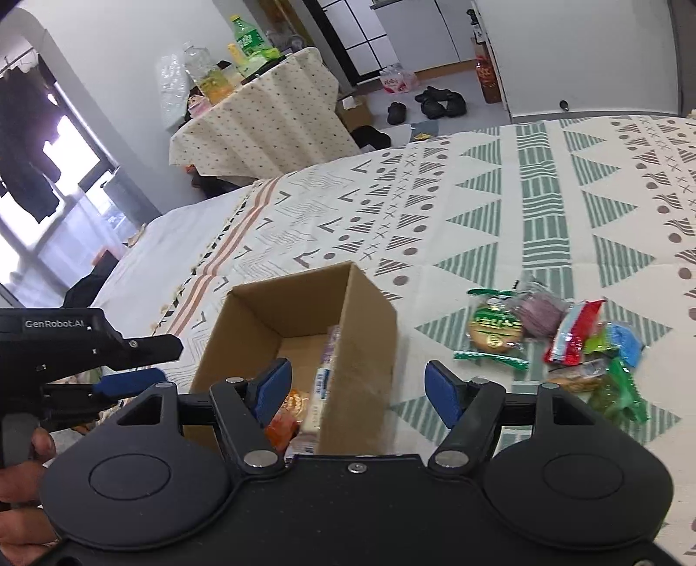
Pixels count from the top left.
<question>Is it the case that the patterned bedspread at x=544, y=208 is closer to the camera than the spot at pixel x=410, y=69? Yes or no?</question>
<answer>Yes.</answer>
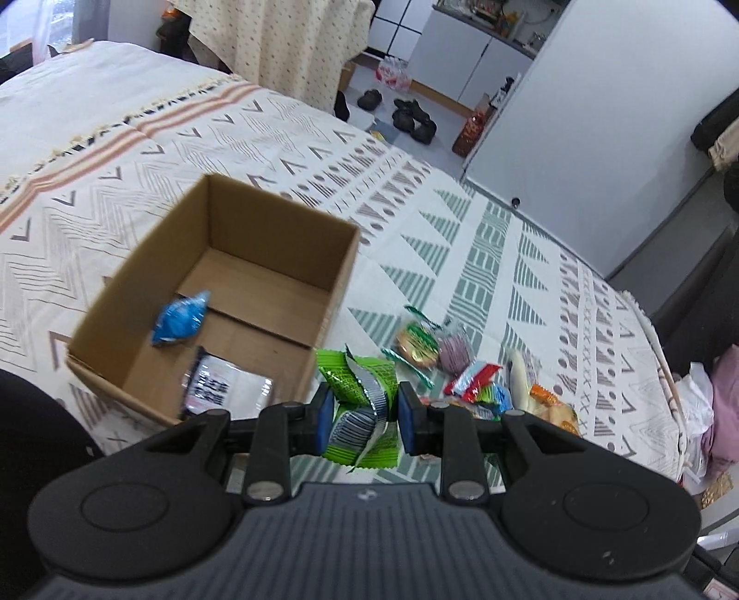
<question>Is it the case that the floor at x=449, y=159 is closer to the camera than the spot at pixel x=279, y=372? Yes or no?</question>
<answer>No.</answer>
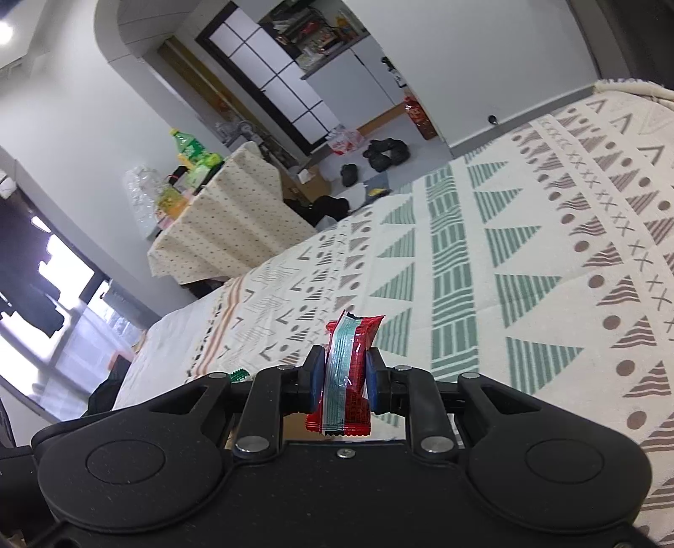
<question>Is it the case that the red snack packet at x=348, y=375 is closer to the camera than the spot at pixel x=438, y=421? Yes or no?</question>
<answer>No.</answer>
